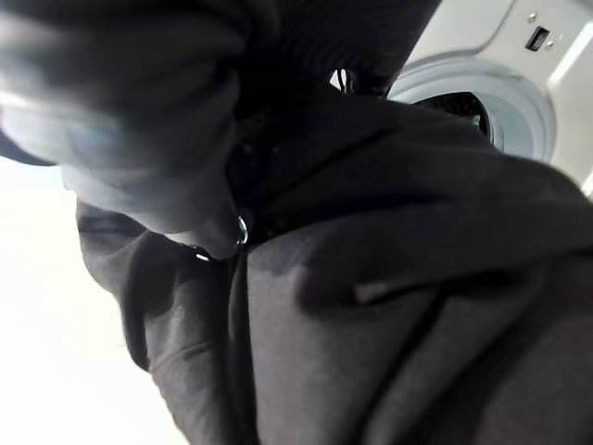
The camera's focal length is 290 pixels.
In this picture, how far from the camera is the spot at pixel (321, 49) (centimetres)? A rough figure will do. About 8 cm.
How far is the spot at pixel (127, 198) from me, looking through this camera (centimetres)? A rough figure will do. About 8 cm.
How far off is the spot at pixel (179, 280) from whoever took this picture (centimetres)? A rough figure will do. About 11 cm.
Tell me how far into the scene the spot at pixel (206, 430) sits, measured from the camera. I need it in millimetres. About 92 mm.
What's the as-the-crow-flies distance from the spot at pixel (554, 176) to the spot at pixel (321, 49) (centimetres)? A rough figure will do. About 7 cm.
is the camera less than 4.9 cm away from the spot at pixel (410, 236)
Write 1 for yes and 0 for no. 0
